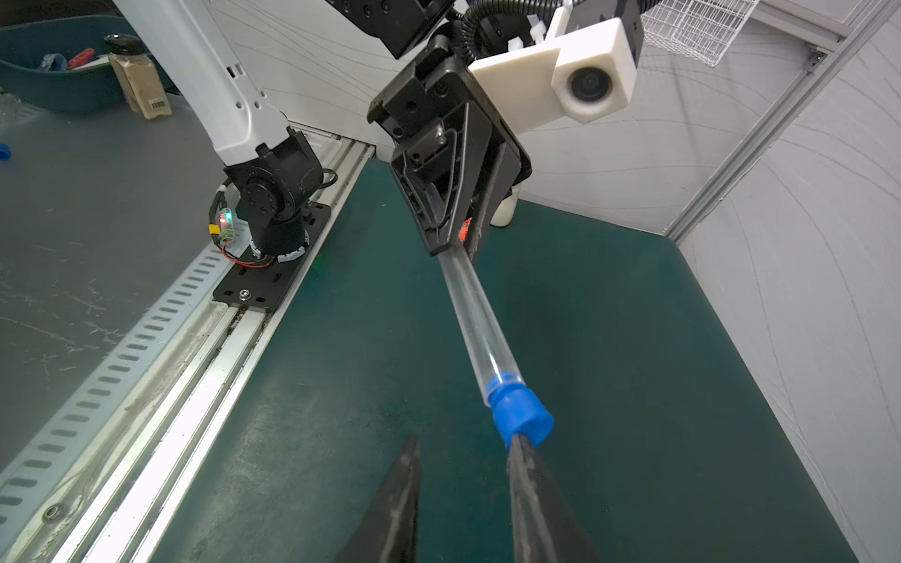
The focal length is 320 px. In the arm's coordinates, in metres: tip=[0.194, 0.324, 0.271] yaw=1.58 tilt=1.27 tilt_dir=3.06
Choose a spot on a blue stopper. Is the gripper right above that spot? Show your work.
Blue stopper: pixel (519, 414)
Where the gripper would land: (373, 560)
Gap right in the picture ≈ 0.014 m
Gap up in the picture ≈ 0.008 m
Picture right, in the arm's axes = (cos(yaw), sin(yaw)) = (cos(1.58), sin(1.58)) = (-0.009, 1.000)
Picture up, in the arm's axes = (-sin(yaw), cos(yaw)) = (-1.000, -0.009)
Move = gap right · picture right + gap up · picture up = 0.014 · (-0.009, 1.000) + 0.008 · (-1.000, -0.009) = (-0.008, 0.014) m
Target = tip + move = (0.194, 0.324) + (-0.008, 0.014) = (0.186, 0.338) m
Length of the move = √((-0.008)² + 0.014²) = 0.016 m
Lined up (within 0.02 m)? 0.016 < 0.02, so yes
